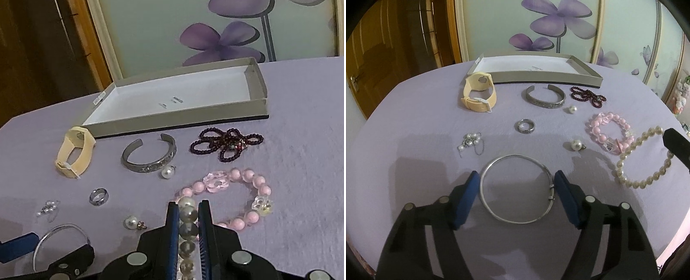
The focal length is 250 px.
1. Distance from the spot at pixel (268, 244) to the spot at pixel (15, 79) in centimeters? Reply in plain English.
From the spot at pixel (15, 79) to the spot at pixel (268, 244) it is 181.7 cm.
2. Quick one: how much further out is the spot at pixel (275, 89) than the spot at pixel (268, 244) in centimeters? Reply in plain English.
The depth of the spot at pixel (275, 89) exceeds that of the spot at pixel (268, 244) by 20.6 cm.
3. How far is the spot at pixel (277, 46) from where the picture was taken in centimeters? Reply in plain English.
The spot at pixel (277, 46) sits 75.1 cm from the camera.
